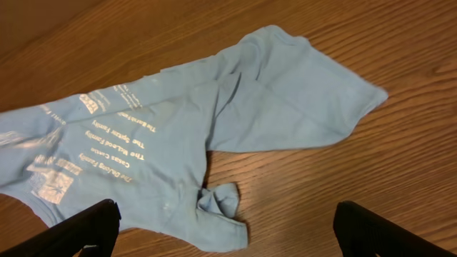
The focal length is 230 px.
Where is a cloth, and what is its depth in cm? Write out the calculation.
Pixel: (113, 143)
Edge pixels: (33, 210), (386, 94)
Size in the image = sqrt((386 - 33)^2 + (210 - 94)^2) = 372 px
Actual size ≈ 56.7 cm
Depth = focal length * actual size / size in the image = 230 * 56.7 / 372 = 35.1 cm
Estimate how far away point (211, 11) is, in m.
0.39
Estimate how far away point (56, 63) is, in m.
0.44
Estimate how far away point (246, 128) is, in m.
0.33
